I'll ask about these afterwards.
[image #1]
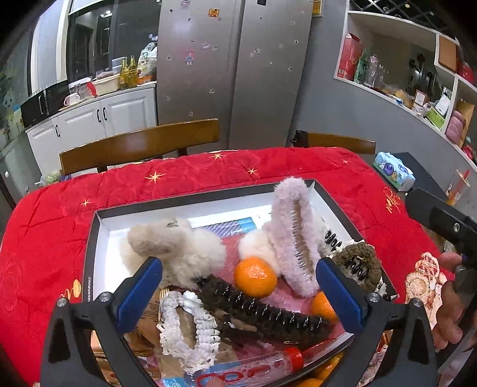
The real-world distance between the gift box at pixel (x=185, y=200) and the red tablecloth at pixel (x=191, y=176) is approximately 9.5 cm.
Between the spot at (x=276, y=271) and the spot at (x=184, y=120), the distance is 101.9 cm.
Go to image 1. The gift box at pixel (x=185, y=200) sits 21.0 cm from the camera.
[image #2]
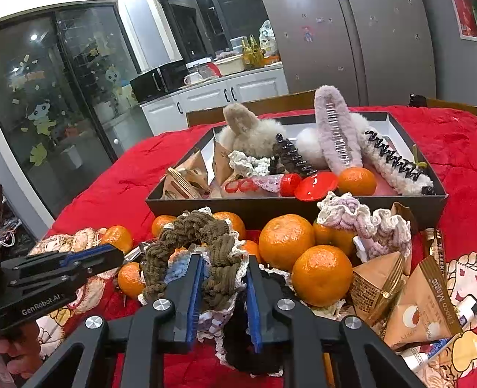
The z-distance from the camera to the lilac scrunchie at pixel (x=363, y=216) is 11.8 cm.
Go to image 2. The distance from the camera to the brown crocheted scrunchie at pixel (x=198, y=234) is 12.6 cm.
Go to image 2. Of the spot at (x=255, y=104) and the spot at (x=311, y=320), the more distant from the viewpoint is the spot at (x=255, y=104).
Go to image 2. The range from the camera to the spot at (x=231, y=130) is 30.8 cm.
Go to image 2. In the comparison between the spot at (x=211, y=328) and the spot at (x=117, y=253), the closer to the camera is the spot at (x=211, y=328).
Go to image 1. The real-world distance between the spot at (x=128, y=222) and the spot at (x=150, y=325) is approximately 13.1 cm.
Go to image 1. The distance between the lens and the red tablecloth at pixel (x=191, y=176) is 29.3 cm.
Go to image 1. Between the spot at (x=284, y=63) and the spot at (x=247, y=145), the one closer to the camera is the spot at (x=284, y=63).
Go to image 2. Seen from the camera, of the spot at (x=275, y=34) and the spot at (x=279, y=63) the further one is the spot at (x=279, y=63).
